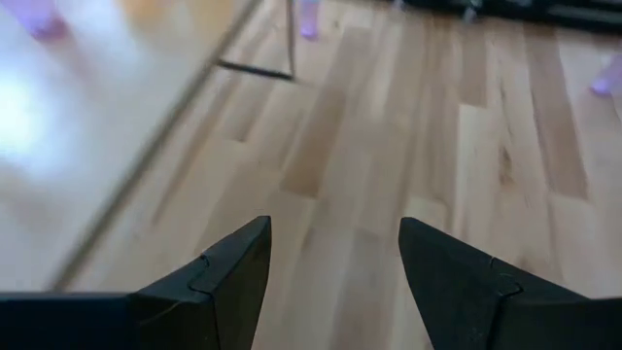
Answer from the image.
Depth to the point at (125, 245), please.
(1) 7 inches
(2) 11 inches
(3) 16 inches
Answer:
2
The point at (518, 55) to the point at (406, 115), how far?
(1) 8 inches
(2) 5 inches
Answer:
1
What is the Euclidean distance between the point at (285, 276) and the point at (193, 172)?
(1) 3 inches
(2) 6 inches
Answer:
2
